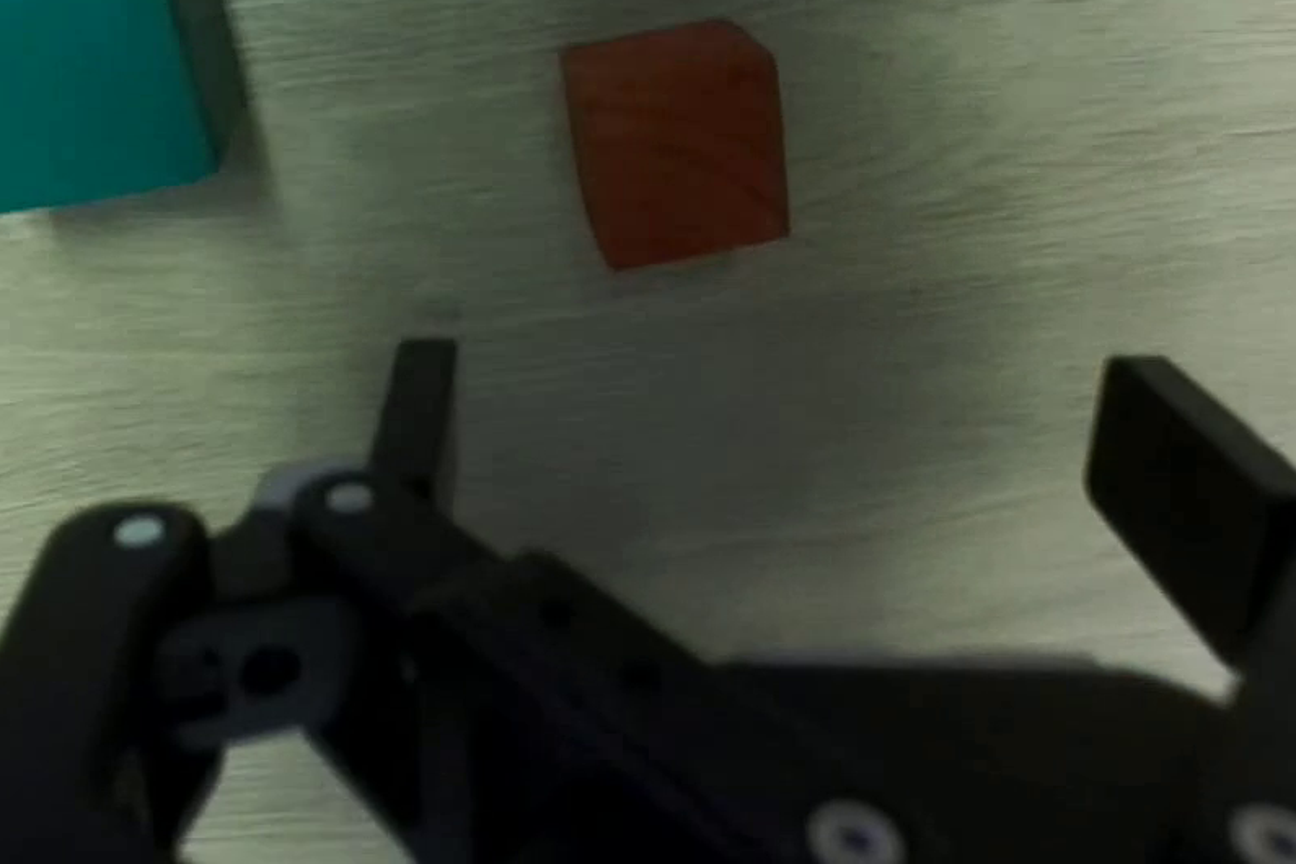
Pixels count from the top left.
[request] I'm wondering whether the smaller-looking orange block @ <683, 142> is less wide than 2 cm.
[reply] no
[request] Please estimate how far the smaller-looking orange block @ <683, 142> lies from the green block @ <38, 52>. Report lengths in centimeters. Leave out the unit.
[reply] 13
